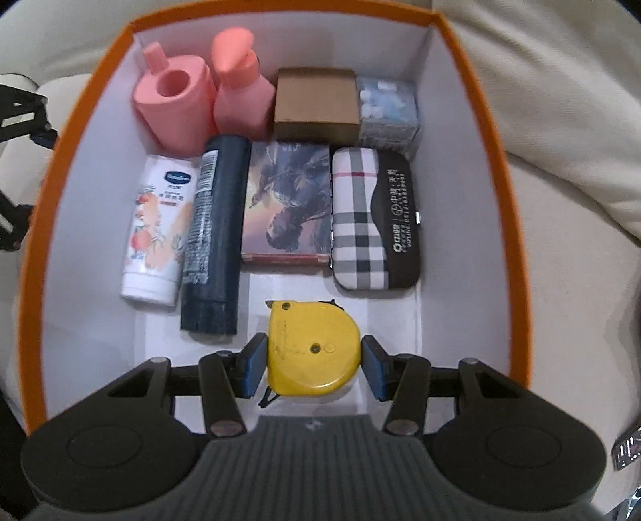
> What distance is point <372, 108> from the camera at? Tell me briefly.
Approximately 178 millimetres.
> Can you tell if point <230, 288> is more than 300 millimetres away from the camera? Write 1 for yes and 0 for no.
0
> Looking at this photo, what's the depth of point <196, 303>? Tell me briefly.
It's about 169 millimetres away.
> Going by depth from the camera, is point <222, 104> the nearer one relative to point <242, 377>? Write 1 for yes and 0 for no.
0
> 60 millimetres — is point <521, 274> closer than that to the camera? Write 1 for yes and 0 for no.
0
